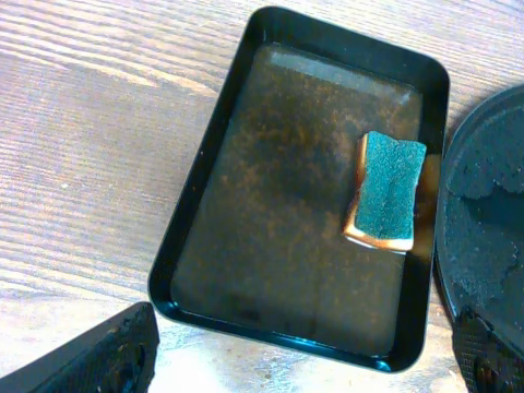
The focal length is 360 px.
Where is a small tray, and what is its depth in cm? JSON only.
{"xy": [271, 197], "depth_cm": 29.2}
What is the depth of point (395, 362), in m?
0.248
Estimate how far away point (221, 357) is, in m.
0.249
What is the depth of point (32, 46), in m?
0.301
